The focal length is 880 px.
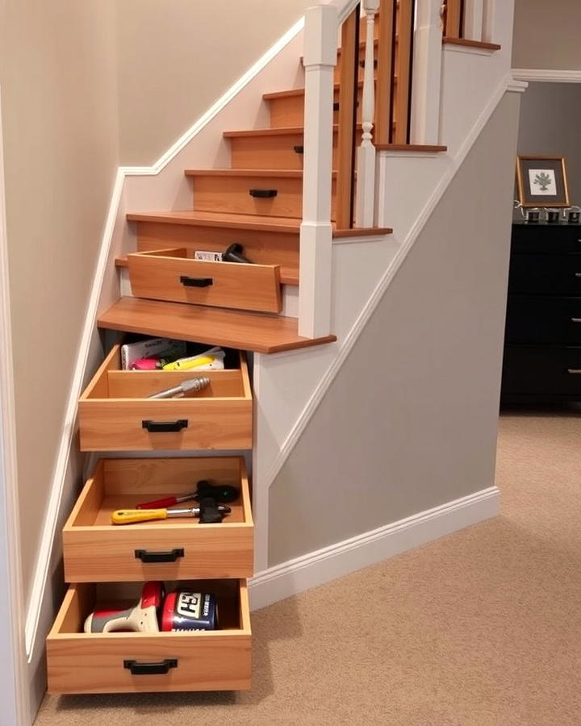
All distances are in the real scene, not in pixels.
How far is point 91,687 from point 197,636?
261 mm

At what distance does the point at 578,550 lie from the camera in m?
2.88

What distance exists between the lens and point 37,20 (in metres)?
2.00

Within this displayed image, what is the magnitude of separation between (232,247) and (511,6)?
3.85 feet

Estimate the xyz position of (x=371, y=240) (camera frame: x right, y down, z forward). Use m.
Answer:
(0.23, -0.35, 2.54)

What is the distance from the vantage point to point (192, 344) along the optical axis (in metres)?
2.74

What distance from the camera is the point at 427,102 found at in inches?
103

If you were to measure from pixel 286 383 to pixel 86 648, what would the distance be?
84cm

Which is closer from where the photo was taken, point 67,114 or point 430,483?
point 67,114

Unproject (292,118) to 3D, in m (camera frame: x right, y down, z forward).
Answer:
(0.01, -0.97, 3.47)

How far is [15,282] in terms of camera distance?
1851 millimetres

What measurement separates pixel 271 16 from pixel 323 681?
101 inches

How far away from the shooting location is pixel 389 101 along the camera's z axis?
2.56 m

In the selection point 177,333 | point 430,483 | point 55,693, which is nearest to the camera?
point 55,693

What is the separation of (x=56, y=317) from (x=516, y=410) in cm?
296

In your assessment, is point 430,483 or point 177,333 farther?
point 430,483

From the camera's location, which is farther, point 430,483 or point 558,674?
point 430,483

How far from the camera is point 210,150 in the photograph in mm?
3404

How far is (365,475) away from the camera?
8.79 feet

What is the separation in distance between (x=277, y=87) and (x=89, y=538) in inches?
87.6

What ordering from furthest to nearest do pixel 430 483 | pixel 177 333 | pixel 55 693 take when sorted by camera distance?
pixel 430 483 > pixel 177 333 > pixel 55 693

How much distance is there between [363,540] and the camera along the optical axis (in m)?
2.71

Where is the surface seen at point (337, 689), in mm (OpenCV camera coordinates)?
(111, 769, 2070)
